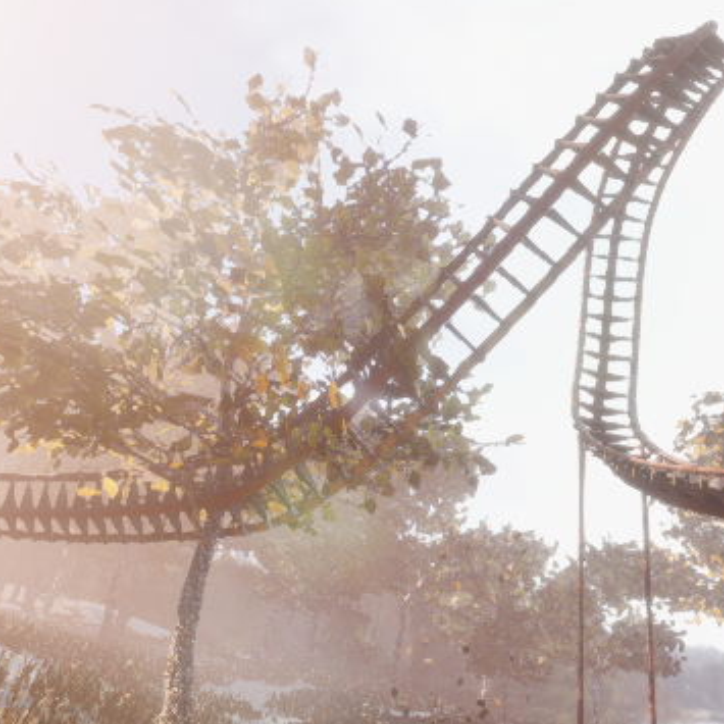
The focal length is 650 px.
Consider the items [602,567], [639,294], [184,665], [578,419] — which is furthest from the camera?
[602,567]

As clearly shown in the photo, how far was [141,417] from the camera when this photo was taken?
1482cm

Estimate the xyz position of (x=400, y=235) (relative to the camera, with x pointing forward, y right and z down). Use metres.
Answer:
(20.64, 1.28, -4.11)

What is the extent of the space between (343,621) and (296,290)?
6334cm

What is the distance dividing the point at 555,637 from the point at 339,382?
60.6 m

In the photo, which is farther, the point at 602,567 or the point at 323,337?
the point at 602,567

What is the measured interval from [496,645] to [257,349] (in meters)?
54.3

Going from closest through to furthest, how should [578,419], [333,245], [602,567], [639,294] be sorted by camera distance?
[333,245] → [578,419] → [639,294] → [602,567]

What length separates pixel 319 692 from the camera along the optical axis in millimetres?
55068

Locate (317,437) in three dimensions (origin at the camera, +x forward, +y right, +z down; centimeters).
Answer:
(1577, -103, 174)

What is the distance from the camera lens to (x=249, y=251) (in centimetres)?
1500

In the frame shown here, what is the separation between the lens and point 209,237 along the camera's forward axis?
1593 cm

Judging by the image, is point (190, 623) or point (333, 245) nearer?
point (333, 245)

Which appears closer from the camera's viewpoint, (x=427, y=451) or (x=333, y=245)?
(x=333, y=245)

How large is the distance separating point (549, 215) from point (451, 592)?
59.5 metres

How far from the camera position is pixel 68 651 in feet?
131

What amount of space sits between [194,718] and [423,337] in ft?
77.4

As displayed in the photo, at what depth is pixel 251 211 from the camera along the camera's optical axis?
59.7 feet

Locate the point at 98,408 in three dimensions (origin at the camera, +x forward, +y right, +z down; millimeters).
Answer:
(15606, -6075, 1029)

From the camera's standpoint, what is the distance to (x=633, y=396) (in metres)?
24.2

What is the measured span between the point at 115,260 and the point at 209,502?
701 centimetres

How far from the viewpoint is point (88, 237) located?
63.8m

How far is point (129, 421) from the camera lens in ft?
49.8
